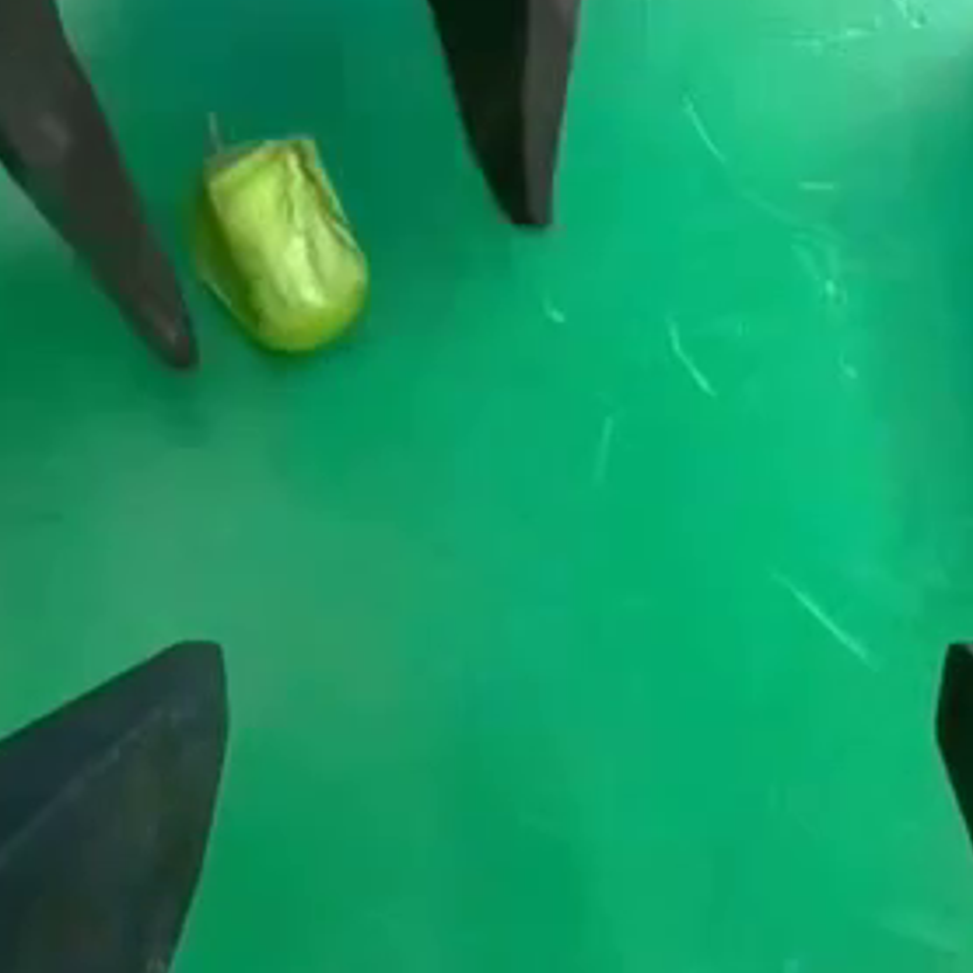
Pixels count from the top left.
Does a 1.7cm opening suffice to grasp the pepper seen at x=281, y=246 across its width?
A. No B. Yes
=> A.
What's the depth to the pepper seen at x=281, y=246?
A. 27.8cm B. 59.1cm C. 19.1cm D. 40.6cm
=> C.
